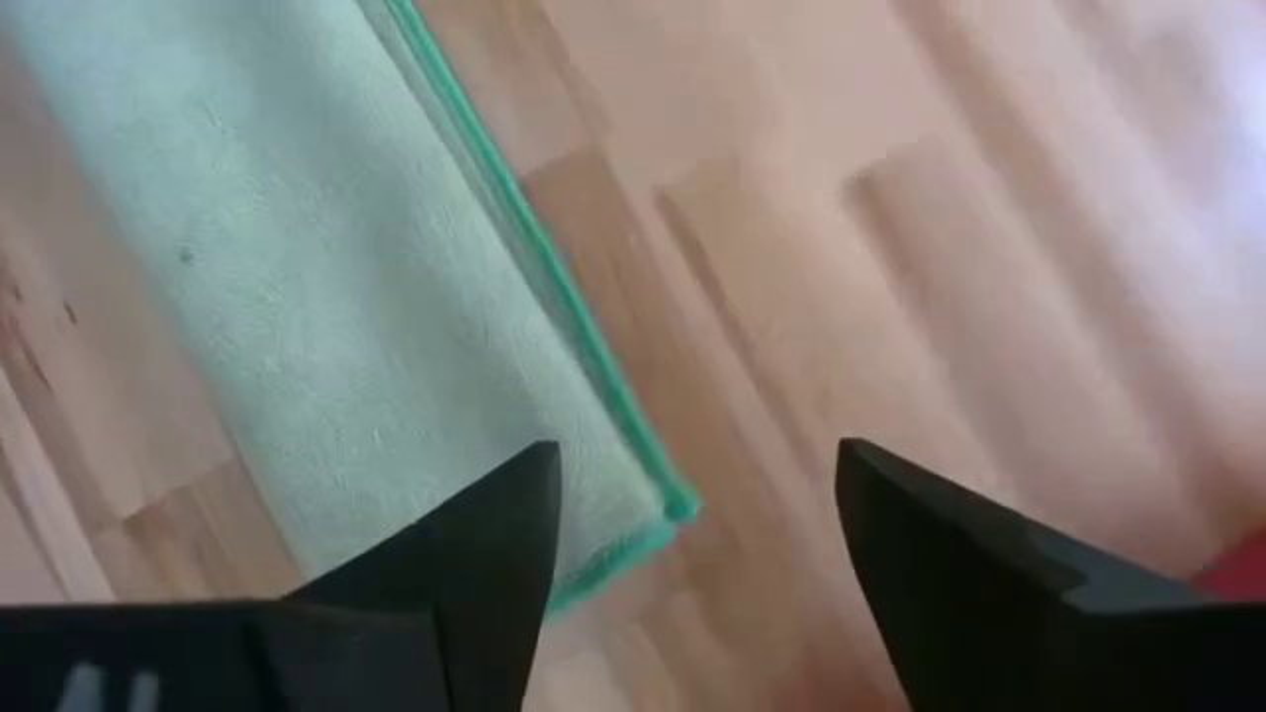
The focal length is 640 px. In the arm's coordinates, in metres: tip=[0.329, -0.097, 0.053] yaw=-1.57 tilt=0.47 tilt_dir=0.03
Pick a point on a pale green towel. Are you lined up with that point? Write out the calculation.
Pale green towel: pixel (291, 165)
Going straight down, the gripper lands at: (688, 455)
Error right in the picture ≈ -0.111 m
Error up in the picture ≈ 0.080 m
Picture right, in the arm's axes = (cos(yaw), sin(yaw)) = (cos(-1.57), sin(-1.57)) = (0.001, -1.000)
Picture up, in the arm's axes = (-sin(yaw), cos(yaw)) = (1.000, 0.001)
Move = error right × picture right + error up × picture up = -0.111 × (0.001, -1.000) + 0.080 × (1.000, 0.001) = (0.080, 0.111) m
Goal = tip + move = (0.329, -0.097) + (0.080, 0.111) = (0.409, 0.014) m
Length of the move = √(0.080² + 0.111²) = 0.137 m
Lined up (within 0.02 m)? 0.137 ≥ 0.02, so no
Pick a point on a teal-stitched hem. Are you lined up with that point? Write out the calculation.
Teal-stitched hem: pixel (635, 546)
Going straight down, the gripper lands at: (688, 455)
Error right in the picture ≈ -0.014 m
Error up in the picture ≈ -0.024 m
Picture right, in the arm's axes = (cos(yaw), sin(yaw)) = (cos(-1.57), sin(-1.57)) = (0.001, -1.000)
Picture up, in the arm's axes = (-sin(yaw), cos(yaw)) = (1.000, 0.001)
Move = error right × picture right + error up × picture up = -0.014 × (0.001, -1.000) + (-0.024) × (1.000, 0.001) = (-0.024, 0.014) m
Goal = tip + move = (0.329, -0.097) + (-0.024, 0.014) = (0.305, -0.083) m
Length of the move = √((-0.024)² + 0.014²) = 0.028 m
Lined up (within 0.02 m)? 0.028 ≥ 0.02, so no
